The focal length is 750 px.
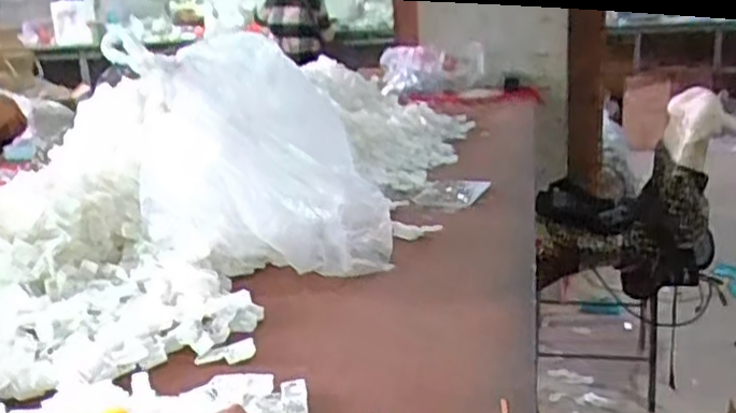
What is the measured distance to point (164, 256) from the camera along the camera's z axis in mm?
886

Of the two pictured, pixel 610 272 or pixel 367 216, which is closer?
pixel 367 216

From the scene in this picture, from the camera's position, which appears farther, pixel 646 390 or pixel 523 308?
pixel 646 390

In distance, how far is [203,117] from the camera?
2.613 ft

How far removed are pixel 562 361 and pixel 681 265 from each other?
39.9 cm

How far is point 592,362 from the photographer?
201.7 centimetres

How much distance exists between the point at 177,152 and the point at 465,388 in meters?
0.409

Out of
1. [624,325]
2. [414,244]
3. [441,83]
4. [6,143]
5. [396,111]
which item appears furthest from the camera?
[624,325]

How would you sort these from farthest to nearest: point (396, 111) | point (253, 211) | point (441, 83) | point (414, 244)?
point (441, 83)
point (396, 111)
point (414, 244)
point (253, 211)

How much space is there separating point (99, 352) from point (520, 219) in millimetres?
601

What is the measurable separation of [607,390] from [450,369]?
152.5 centimetres

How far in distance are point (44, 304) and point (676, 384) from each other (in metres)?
1.626

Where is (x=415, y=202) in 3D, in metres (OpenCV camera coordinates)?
(0.073, -0.006, 1.146)

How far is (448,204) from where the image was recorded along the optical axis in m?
1.132

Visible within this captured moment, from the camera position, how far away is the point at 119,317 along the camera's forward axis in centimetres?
76.1

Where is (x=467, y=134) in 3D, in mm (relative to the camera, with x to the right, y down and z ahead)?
(202, -145, 1528)

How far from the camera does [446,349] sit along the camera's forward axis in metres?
0.723

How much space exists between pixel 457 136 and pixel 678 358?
0.907 m

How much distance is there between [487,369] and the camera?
0.661 metres

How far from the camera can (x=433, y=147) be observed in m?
1.406

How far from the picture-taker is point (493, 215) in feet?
3.466

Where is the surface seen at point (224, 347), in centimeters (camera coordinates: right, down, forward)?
(-13.3, 13.1, 69.9)

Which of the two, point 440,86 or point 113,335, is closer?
point 113,335
